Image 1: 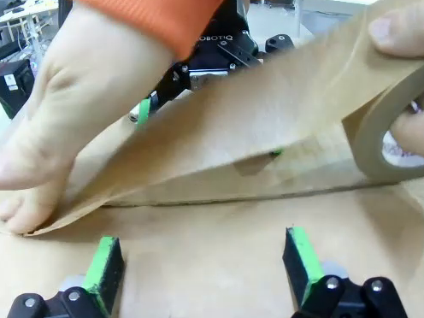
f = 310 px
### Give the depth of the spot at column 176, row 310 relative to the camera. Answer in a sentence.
I'd estimate 22.4 centimeters.

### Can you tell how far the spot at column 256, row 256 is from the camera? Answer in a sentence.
The spot at column 256, row 256 sits about 26.2 centimeters away.

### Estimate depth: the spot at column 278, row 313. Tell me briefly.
22.0 centimeters or so.

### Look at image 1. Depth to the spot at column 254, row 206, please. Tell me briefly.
Maybe 30.6 centimeters.

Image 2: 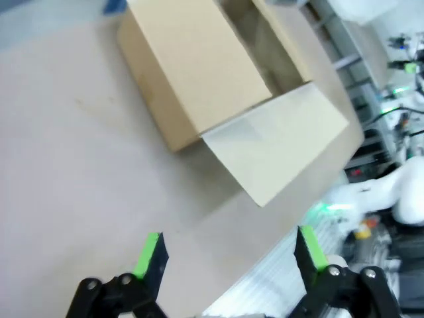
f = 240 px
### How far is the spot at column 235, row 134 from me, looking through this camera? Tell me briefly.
35.8 centimeters, roughly.

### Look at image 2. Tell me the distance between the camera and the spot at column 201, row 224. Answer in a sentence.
It's about 41.6 centimeters away.

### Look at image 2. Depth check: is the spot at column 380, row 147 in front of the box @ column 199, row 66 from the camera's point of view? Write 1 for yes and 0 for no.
0

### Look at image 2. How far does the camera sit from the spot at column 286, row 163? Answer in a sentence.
It's roughly 36.3 centimeters from the lens.

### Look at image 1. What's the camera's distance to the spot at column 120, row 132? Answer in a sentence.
That's 40.8 centimeters.

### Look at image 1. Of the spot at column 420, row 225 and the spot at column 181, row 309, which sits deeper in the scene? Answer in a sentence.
It's the spot at column 420, row 225.

